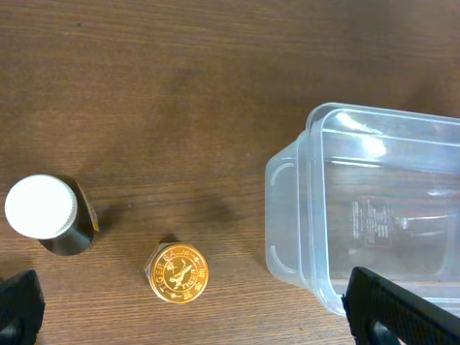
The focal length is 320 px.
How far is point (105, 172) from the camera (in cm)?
26.6
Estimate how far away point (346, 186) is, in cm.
30.9
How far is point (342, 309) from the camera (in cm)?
18.7
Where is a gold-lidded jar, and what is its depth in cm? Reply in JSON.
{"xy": [176, 273], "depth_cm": 20.9}
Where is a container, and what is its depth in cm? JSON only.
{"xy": [390, 203], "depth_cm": 31.6}
